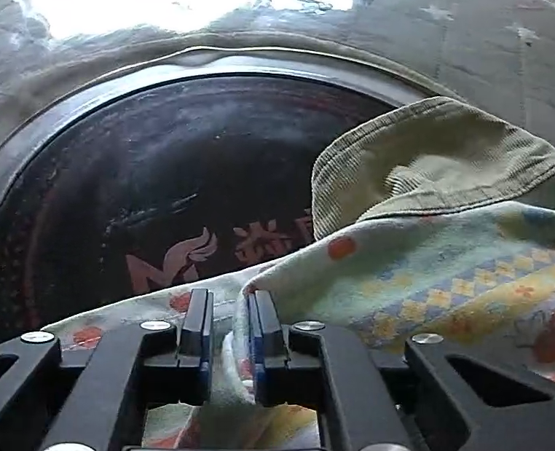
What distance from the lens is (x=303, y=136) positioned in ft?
0.83

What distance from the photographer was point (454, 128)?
9.25 inches

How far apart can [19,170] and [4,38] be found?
119 millimetres

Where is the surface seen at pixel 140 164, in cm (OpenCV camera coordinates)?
(-6.0, -2.6, 23.0)

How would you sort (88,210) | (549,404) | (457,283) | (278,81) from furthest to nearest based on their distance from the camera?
1. (278,81)
2. (88,210)
3. (457,283)
4. (549,404)

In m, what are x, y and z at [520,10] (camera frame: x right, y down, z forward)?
(0.205, -0.171, 0.393)

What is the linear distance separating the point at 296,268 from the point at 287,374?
0.07 m

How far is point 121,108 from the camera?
0.25 metres

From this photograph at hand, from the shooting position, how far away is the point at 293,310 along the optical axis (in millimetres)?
166

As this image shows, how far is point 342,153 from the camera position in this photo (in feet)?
0.73

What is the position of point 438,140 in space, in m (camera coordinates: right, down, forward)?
(0.072, -0.036, 0.232)

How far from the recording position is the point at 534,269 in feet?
0.60

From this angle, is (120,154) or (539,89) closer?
(120,154)

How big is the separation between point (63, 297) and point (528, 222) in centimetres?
17.6

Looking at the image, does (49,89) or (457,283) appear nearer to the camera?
(457,283)

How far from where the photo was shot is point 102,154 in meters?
0.23

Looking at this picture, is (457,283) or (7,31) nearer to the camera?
(457,283)

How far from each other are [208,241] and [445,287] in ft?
0.30

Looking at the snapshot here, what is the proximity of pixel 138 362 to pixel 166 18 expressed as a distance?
27.1 cm

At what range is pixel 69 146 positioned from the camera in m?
0.23

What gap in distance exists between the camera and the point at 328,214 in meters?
0.21

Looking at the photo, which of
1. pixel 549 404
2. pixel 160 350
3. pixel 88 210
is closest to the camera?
pixel 549 404

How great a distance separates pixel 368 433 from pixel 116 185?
0.17 metres
